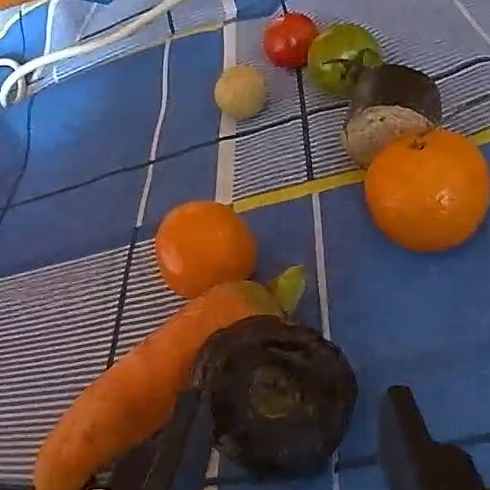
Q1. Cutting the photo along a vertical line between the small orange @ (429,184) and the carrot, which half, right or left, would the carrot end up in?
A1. left

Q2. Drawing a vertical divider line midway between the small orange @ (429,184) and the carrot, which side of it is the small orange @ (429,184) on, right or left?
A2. right

